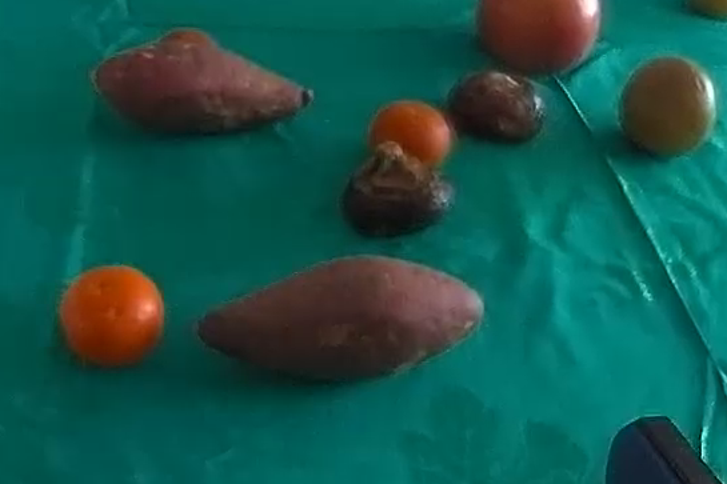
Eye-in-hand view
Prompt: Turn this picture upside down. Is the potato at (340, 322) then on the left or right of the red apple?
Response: right

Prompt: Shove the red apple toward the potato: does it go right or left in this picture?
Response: left

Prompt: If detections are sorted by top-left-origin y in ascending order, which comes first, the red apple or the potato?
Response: the red apple

